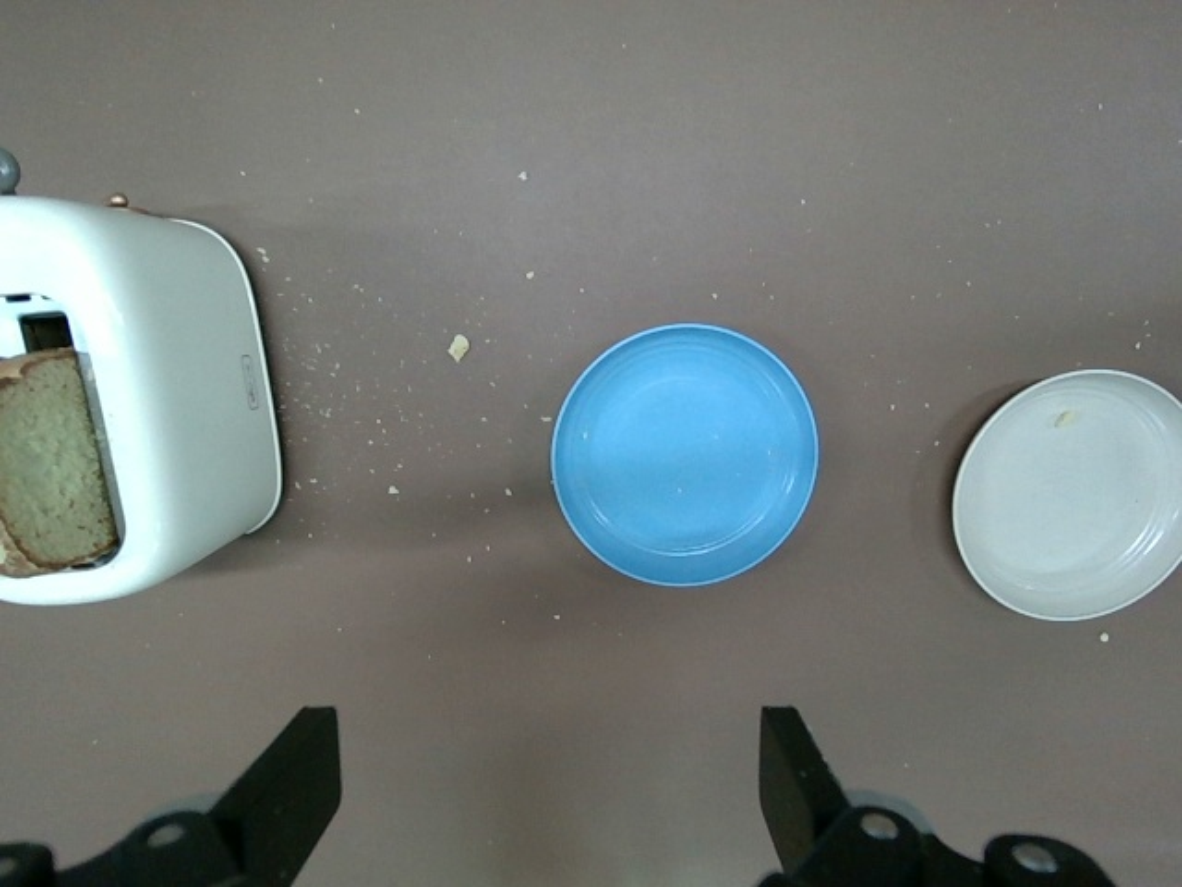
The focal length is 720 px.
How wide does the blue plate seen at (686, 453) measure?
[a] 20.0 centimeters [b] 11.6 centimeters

[a] 20.0 centimeters

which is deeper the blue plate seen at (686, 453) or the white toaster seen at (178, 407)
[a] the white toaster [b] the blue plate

[b] the blue plate

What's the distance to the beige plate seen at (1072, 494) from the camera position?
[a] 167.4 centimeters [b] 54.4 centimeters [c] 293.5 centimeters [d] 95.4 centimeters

[b] 54.4 centimeters

